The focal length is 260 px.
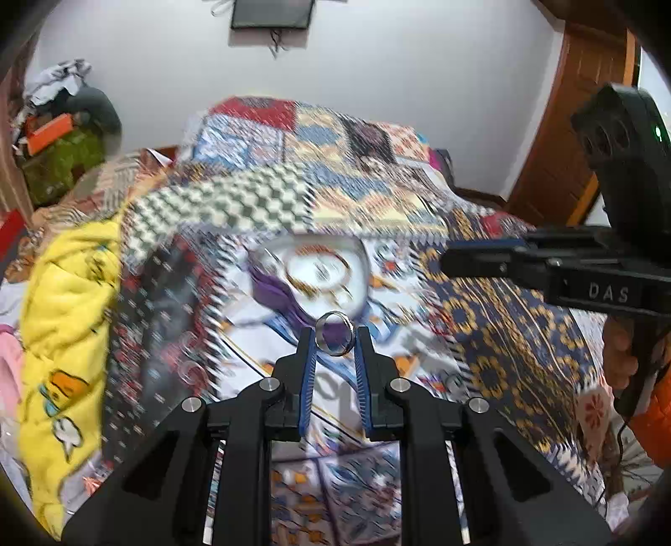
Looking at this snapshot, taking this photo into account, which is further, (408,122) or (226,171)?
(408,122)

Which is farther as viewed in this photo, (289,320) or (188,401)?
(289,320)

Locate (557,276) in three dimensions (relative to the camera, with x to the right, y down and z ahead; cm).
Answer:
(9.2, 0.3, 7.8)

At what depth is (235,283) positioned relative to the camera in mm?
209

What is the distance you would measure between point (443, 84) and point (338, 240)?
1.662m

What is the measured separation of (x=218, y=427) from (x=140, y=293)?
22.8 centimetres

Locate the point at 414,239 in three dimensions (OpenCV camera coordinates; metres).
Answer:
(0.091, -0.036, 0.289)

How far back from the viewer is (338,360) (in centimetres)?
17.2

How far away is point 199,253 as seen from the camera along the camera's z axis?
221 mm

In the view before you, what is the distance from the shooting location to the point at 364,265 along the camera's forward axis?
21.9 cm

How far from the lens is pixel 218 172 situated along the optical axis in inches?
17.30

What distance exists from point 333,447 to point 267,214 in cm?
23.1

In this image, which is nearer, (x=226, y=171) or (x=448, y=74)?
(x=226, y=171)

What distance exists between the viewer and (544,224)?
1.518m

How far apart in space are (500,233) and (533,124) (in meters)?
2.134

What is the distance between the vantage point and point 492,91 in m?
1.246

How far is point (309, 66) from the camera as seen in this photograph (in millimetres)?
1058

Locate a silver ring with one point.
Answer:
(334, 334)
